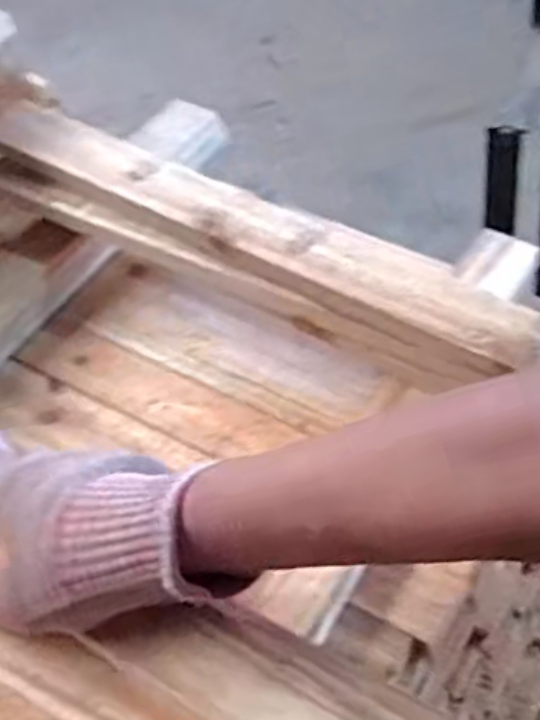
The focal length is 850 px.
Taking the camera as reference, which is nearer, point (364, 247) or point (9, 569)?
point (9, 569)

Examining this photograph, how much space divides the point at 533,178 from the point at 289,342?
0.948 m

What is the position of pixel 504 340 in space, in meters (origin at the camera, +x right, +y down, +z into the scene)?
(0.126, -0.010, 0.444)

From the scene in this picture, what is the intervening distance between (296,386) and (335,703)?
0.864ft

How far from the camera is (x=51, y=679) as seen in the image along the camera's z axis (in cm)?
39.6

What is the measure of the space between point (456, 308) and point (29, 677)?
11.20 inches

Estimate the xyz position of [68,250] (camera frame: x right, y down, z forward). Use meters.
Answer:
(-0.141, -0.076, 0.647)

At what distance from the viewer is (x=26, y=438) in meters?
0.582

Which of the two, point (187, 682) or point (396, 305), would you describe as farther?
point (396, 305)

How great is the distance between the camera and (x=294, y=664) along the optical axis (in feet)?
1.176

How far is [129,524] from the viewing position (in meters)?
0.349

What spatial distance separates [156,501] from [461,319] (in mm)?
206

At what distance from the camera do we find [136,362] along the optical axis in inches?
24.01

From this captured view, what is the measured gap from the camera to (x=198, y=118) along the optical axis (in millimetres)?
714

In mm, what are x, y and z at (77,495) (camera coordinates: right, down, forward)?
(-78, 58, 368)

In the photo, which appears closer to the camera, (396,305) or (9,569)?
(9,569)

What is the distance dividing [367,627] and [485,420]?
0.195m

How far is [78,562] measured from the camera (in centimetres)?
35.3

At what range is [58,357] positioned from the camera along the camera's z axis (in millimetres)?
625

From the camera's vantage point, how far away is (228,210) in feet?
1.794

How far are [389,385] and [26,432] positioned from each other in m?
0.243
